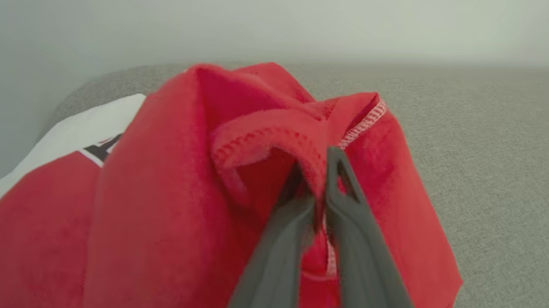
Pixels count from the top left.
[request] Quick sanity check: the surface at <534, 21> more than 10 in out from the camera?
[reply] Yes
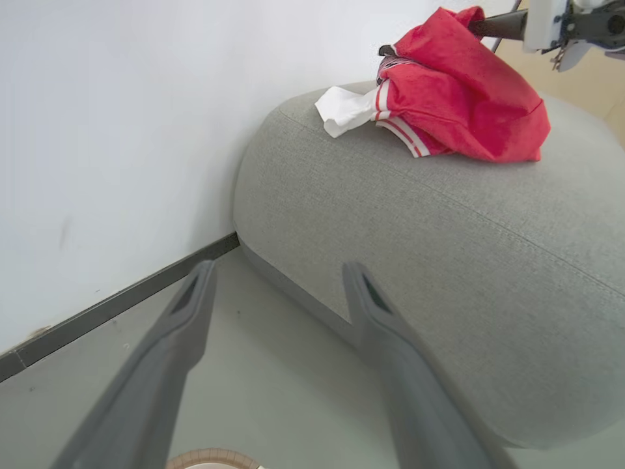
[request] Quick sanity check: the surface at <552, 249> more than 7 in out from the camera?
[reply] Yes
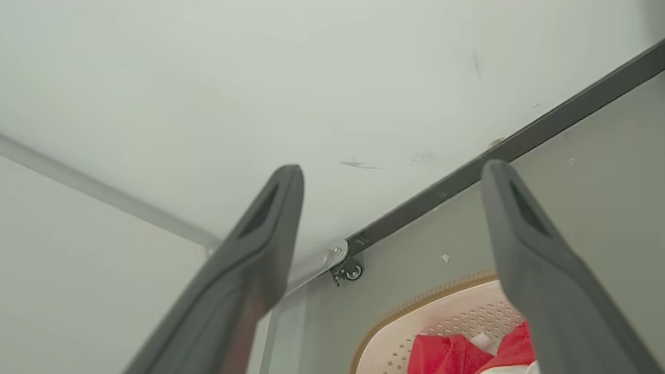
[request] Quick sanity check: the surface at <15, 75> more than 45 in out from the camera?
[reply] No
